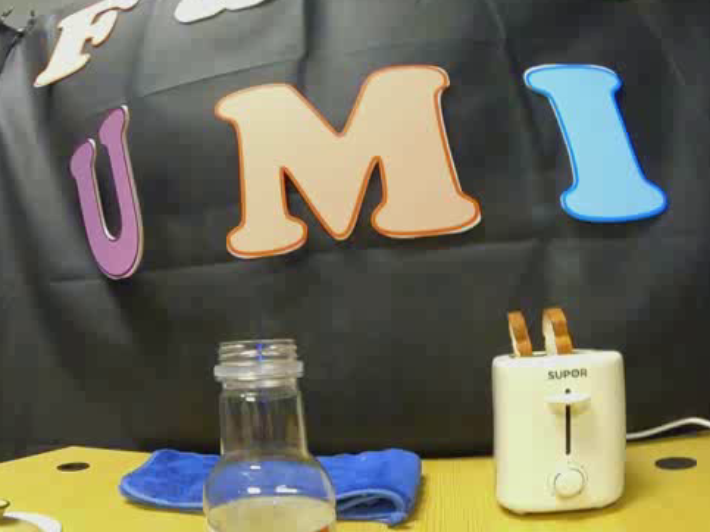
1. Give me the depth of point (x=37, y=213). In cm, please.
about 77.3 cm
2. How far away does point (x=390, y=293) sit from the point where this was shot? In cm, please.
about 59.6 cm
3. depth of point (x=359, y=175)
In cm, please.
about 62.2 cm
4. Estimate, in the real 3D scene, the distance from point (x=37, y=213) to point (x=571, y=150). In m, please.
about 0.927 m
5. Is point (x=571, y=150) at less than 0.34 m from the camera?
nope
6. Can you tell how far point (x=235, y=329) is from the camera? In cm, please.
about 65.1 cm
